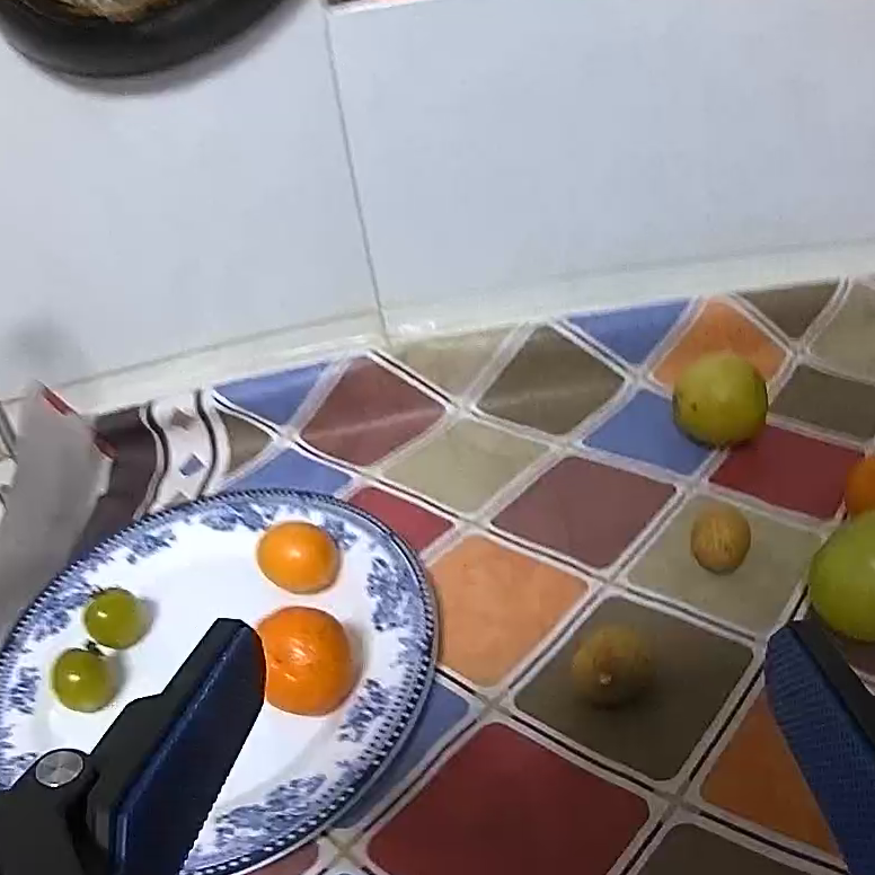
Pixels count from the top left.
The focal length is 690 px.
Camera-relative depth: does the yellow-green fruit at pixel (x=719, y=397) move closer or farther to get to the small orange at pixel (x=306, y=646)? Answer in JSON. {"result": "closer"}
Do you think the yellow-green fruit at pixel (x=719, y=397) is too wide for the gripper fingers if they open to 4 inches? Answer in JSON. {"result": false}
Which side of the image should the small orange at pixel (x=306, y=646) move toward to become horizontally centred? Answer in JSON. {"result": "right"}
